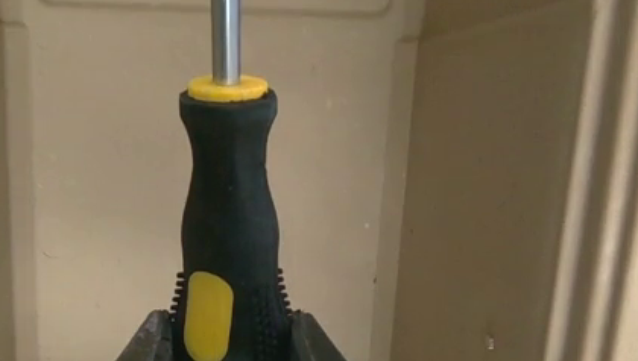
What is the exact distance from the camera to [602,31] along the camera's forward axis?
171 millimetres

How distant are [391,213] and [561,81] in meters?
0.154

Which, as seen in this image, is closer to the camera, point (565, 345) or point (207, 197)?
point (207, 197)

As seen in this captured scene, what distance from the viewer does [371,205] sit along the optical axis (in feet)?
1.079

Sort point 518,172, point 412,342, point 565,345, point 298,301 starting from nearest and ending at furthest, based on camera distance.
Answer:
point 565,345 → point 518,172 → point 412,342 → point 298,301

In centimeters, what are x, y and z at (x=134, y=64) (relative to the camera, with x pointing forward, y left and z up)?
(30.6, 8.7, 5.4)

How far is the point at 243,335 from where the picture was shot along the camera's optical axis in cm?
12.5

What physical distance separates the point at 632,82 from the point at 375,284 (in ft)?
0.627

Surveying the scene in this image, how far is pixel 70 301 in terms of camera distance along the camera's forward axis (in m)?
0.314

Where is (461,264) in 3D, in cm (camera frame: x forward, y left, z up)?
(24.8, -5.2, -3.2)

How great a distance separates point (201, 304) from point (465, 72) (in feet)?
0.546

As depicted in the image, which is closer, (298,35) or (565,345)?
(565,345)

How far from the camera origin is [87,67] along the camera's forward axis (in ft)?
0.993

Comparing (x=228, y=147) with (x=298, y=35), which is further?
(x=298, y=35)

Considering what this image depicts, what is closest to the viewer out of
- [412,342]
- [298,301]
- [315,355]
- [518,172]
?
[315,355]

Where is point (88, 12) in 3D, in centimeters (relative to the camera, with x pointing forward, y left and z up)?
(30.0, 10.7, 7.7)

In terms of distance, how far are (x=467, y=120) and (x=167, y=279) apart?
0.162 metres

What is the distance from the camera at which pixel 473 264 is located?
23.7cm

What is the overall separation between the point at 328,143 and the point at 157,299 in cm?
11.6

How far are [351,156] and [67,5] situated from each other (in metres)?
0.151

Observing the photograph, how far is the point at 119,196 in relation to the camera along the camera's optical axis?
0.312 metres

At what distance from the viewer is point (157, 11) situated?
0.304 metres

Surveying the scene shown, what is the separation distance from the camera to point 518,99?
0.690ft
